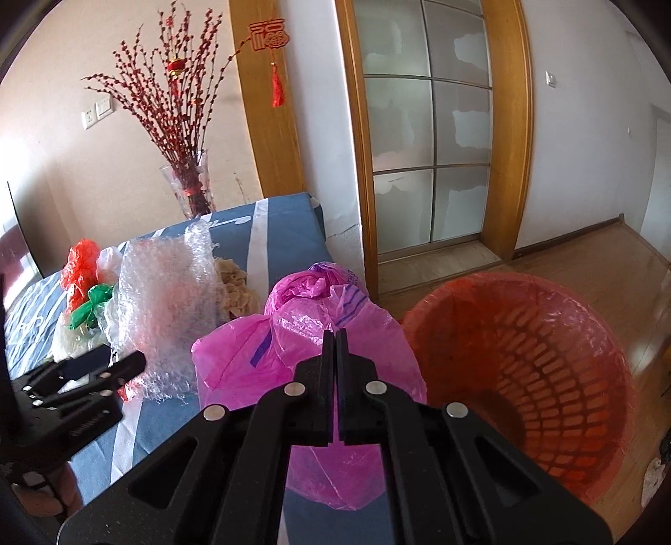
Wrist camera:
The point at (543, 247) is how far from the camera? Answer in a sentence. The range from the camera to the point at (543, 247) is 57.3 inches.
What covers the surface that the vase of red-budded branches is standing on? A blue and white striped cloth
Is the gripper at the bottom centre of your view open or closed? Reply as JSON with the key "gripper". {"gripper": "closed"}
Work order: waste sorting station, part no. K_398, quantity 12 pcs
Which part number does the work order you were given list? K_398
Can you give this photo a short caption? Plastic bags beside a red basket
